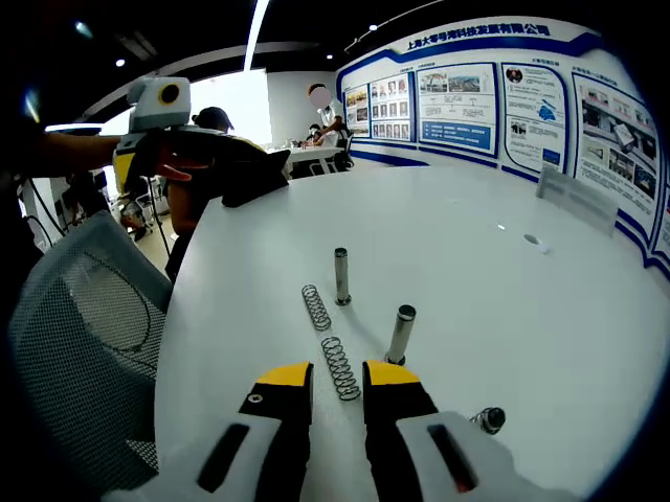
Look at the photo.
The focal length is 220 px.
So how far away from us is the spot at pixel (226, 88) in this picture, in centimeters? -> ~295.3 cm
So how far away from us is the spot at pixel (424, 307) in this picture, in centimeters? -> ~20.3 cm
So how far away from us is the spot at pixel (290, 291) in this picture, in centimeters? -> ~23.6 cm
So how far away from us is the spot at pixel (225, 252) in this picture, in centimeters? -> ~31.9 cm
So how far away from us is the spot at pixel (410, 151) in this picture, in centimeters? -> ~271.6 cm
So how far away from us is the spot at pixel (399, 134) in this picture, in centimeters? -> ~278.2 cm
